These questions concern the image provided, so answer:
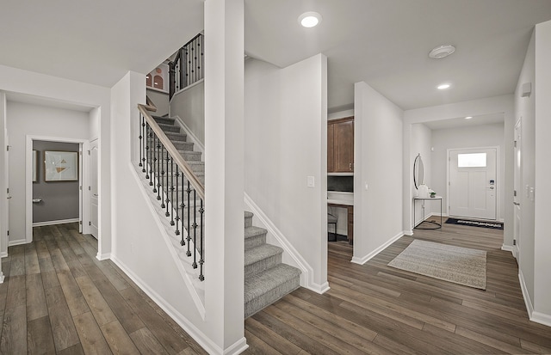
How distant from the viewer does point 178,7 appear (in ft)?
6.59

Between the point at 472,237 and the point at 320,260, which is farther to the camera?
the point at 472,237

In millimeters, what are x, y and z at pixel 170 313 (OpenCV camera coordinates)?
(-952, 1228, 2316)

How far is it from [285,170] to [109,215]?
9.26 ft

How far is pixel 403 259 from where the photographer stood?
3.78 metres

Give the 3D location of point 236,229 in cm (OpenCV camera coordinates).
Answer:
(-28, 38, 186)

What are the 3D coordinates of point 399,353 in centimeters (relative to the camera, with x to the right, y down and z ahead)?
(88, 126, 184)

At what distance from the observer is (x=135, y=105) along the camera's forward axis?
337cm

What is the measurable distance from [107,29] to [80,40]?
42 cm

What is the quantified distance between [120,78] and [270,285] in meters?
3.36

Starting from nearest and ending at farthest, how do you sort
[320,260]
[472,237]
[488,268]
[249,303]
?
[249,303] → [320,260] → [488,268] → [472,237]

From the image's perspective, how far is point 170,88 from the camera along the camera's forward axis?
598 cm

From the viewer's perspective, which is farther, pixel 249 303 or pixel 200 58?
pixel 200 58

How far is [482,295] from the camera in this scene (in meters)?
2.72

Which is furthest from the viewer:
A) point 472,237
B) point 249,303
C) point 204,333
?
point 472,237

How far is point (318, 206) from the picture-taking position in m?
2.79

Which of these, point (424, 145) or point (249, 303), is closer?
point (249, 303)

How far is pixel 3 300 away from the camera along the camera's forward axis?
2562 millimetres

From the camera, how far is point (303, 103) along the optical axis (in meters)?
2.93

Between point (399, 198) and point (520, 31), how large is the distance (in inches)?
124

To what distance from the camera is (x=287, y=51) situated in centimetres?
272

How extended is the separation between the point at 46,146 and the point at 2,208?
12.5ft

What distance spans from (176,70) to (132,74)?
2904 millimetres
